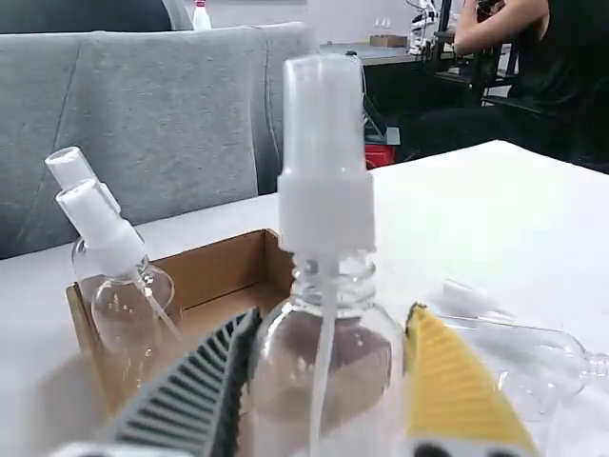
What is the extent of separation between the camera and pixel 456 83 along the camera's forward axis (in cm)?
205.0

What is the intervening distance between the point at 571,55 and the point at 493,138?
39.7 cm

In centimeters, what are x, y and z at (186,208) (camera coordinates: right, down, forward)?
(-14.1, -2.4, 51.2)

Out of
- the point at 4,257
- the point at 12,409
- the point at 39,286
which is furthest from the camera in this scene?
the point at 4,257

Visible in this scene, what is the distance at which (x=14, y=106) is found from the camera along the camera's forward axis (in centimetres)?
40.5

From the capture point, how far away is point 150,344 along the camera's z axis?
0.724 feet

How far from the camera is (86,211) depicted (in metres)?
0.189

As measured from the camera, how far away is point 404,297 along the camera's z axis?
360 mm

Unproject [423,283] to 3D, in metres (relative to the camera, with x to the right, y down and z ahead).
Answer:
(0.104, 0.047, 0.377)

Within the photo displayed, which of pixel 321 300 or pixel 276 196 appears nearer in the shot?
pixel 321 300

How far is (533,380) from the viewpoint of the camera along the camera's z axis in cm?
27.9

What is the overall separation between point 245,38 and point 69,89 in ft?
0.642

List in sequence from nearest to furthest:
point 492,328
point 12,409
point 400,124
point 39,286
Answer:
point 12,409 < point 492,328 < point 39,286 < point 400,124

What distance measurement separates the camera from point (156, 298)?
217mm

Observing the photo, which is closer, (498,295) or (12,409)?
(12,409)

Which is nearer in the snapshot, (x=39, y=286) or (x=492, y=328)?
(x=492, y=328)

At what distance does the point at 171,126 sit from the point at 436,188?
1.100ft

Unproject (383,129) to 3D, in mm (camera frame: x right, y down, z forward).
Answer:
(355, -448, 1938)

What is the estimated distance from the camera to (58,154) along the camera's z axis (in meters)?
0.232

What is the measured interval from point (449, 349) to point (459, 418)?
0.83 inches

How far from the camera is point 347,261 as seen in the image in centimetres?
10.0

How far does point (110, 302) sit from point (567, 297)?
13.48 inches

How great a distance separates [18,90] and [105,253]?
303 millimetres
